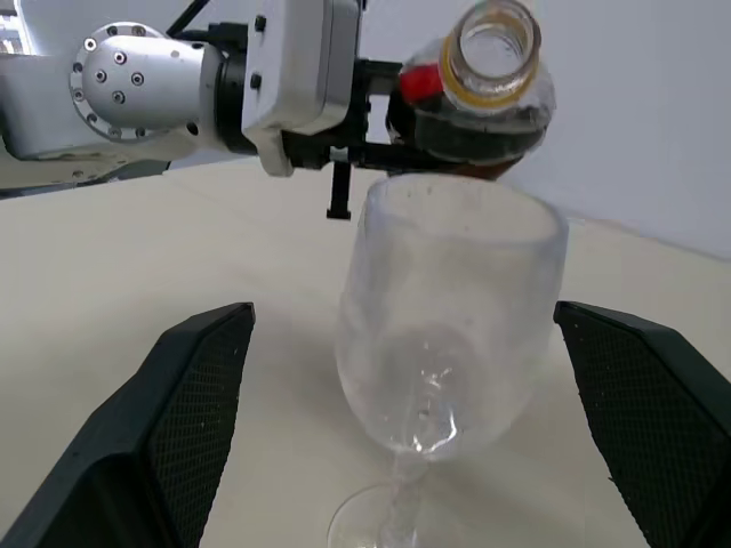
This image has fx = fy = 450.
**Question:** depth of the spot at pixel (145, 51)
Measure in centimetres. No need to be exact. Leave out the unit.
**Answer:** 21

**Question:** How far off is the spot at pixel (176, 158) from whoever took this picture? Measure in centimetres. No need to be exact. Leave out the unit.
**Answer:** 24

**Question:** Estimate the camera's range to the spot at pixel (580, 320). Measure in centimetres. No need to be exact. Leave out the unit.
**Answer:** 9

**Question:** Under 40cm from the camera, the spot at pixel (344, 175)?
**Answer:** yes

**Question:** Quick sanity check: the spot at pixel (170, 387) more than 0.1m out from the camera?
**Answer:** no

